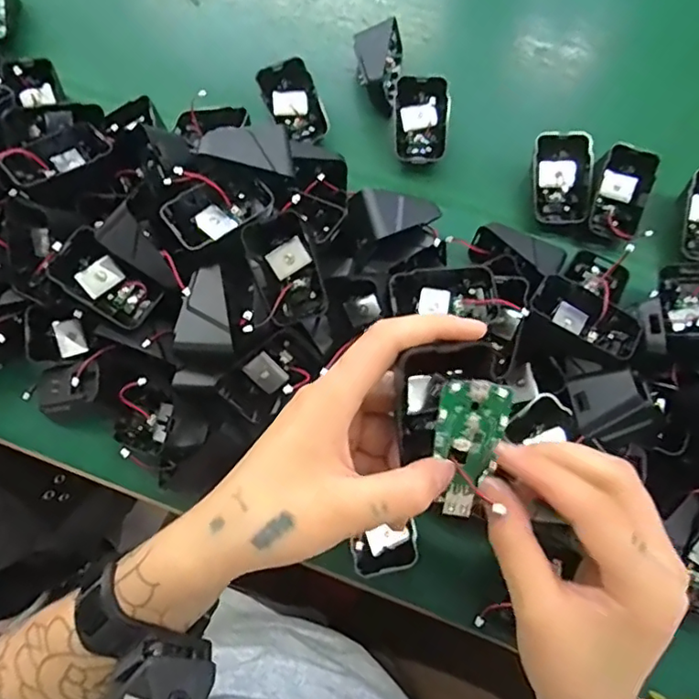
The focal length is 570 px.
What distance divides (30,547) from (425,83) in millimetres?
599

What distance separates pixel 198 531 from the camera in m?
0.255

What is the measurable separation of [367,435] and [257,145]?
227 mm

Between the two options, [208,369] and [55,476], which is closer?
[208,369]

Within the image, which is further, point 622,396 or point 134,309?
point 134,309

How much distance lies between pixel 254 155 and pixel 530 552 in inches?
11.96

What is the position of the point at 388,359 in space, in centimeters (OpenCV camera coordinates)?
(1.7, 0.4, 24.8)

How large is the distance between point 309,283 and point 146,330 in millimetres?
123

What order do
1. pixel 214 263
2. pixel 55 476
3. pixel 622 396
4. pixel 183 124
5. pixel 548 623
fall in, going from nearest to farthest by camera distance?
1. pixel 548 623
2. pixel 622 396
3. pixel 214 263
4. pixel 183 124
5. pixel 55 476

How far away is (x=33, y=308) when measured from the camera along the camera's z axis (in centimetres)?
41.8

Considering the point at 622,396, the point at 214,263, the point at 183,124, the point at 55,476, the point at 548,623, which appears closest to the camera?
the point at 548,623

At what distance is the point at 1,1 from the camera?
523 millimetres

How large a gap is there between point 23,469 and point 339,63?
0.488m

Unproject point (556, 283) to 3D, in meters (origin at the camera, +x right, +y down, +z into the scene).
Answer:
(0.139, -0.045, 0.382)

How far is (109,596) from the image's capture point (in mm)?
276

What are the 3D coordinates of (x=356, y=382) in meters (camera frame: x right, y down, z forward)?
(0.003, 0.015, 0.251)

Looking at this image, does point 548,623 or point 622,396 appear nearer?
point 548,623

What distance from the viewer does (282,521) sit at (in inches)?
9.34

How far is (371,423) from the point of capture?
28.5 cm

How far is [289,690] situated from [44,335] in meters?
0.311

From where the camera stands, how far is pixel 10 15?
533mm

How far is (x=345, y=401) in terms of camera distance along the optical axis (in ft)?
0.820

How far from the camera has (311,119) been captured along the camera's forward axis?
1.594 ft
